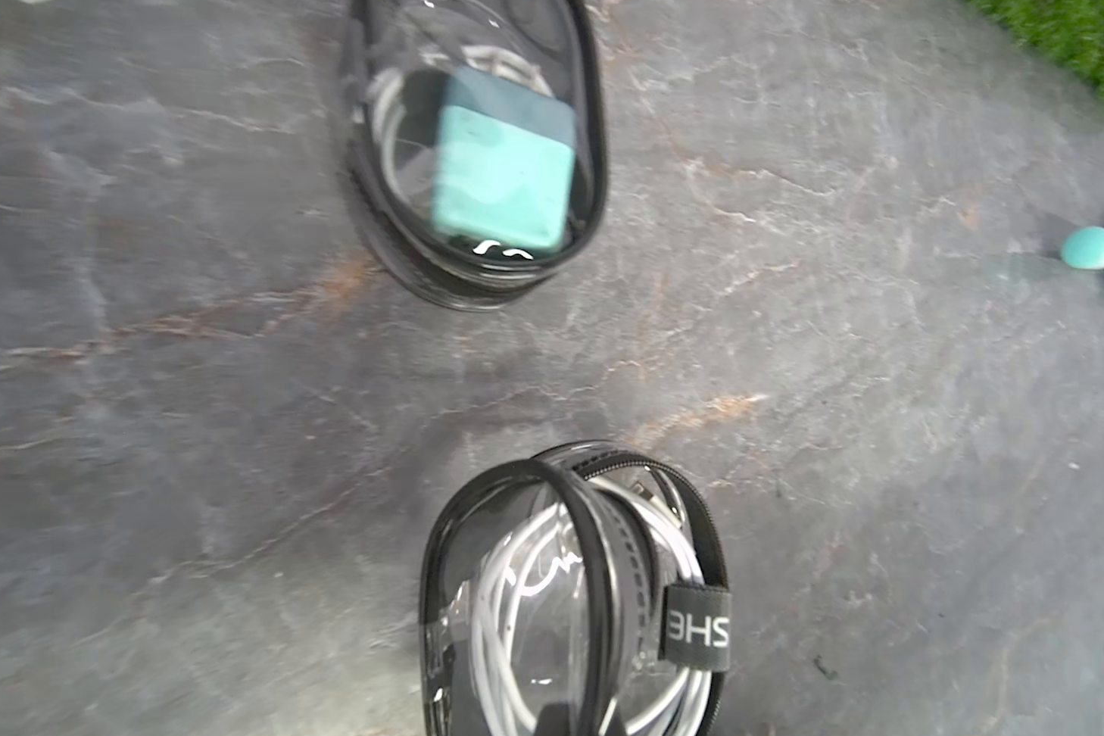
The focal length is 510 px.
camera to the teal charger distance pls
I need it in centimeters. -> 15.4 cm or so.
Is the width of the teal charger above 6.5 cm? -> no
